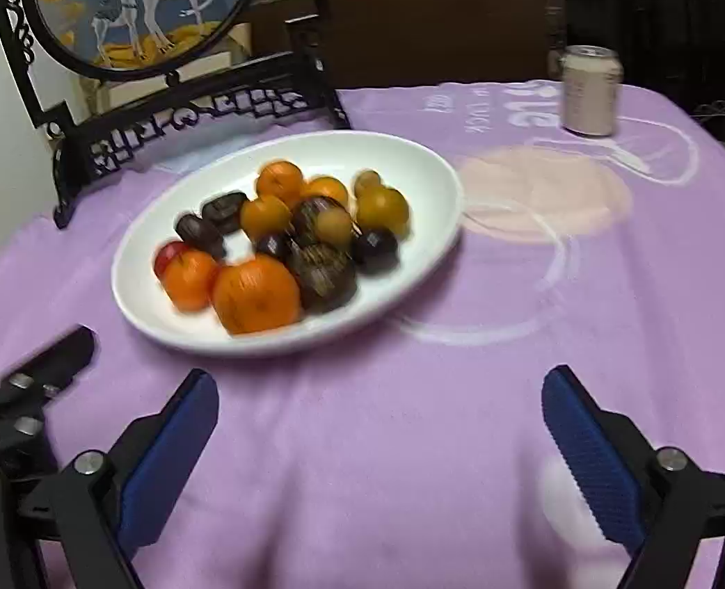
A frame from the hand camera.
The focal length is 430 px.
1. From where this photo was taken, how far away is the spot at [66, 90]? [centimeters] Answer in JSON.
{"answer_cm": 110.2}
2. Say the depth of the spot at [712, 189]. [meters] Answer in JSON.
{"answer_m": 0.269}
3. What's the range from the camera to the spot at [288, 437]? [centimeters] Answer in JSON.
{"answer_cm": 19.8}
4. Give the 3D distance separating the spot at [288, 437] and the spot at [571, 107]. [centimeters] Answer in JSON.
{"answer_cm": 40.3}
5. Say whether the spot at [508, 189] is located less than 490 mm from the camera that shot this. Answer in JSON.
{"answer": true}
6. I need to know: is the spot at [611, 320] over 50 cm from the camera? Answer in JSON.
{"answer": false}
